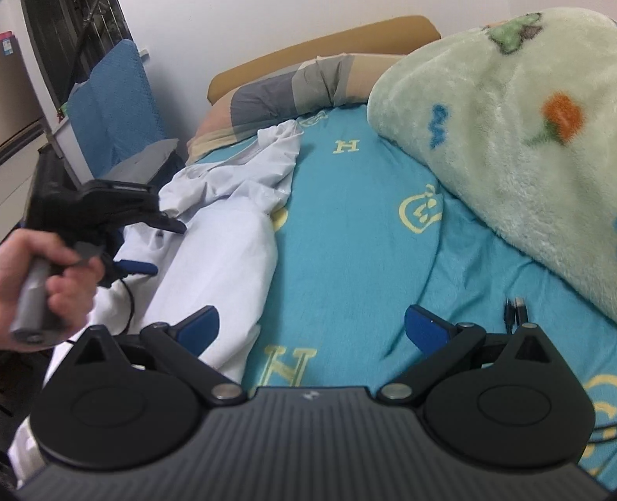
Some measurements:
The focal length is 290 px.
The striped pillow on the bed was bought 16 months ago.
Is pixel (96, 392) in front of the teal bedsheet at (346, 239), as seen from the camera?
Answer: Yes.
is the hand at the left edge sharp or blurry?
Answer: The hand at the left edge looks blurry.
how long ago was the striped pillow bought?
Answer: 16 months ago
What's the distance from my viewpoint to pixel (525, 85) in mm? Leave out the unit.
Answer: 169
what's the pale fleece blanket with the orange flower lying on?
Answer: It's lying on the bed, on top of the teal sheet.
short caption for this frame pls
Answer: Gripper view of a bed with rumpled bedding
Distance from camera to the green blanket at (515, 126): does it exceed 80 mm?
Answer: Yes.
